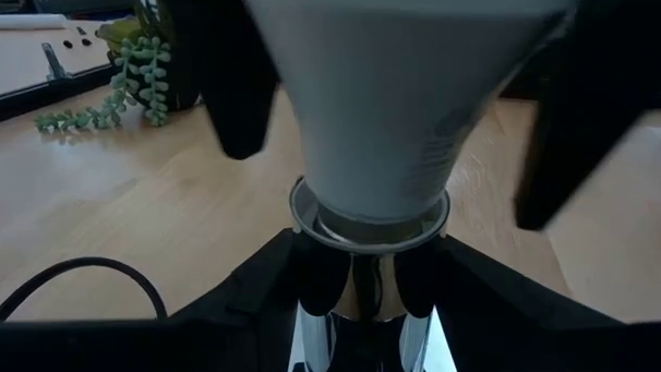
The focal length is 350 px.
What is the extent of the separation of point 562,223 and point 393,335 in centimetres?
16.0

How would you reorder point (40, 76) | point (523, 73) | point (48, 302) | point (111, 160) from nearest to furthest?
point (48, 302), point (111, 160), point (523, 73), point (40, 76)

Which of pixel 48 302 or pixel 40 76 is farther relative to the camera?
pixel 40 76

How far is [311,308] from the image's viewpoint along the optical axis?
9.3cm

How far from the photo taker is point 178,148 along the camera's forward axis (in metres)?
0.28

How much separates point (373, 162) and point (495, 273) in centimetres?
3.9

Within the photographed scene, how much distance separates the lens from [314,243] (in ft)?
0.27

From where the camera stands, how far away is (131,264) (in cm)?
17.5

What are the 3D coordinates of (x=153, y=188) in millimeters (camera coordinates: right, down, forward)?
(-118, 1, 236)

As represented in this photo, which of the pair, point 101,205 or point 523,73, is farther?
point 523,73

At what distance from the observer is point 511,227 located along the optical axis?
19.6cm

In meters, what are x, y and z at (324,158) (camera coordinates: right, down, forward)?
(-0.001, -0.005, 0.065)

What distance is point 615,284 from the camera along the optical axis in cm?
15.9

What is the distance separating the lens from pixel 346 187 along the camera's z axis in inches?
2.68

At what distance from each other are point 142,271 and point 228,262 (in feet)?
0.13

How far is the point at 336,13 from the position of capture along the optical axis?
0.04 m

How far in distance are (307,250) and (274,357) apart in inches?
0.95

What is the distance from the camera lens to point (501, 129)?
31.7cm

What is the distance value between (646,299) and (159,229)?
0.784ft

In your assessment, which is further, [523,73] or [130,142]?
[523,73]

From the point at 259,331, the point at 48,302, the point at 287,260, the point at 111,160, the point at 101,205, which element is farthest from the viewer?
the point at 111,160

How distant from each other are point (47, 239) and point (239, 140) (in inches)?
7.30

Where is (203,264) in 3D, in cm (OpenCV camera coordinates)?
(-6.2, 3.9, 17.4)
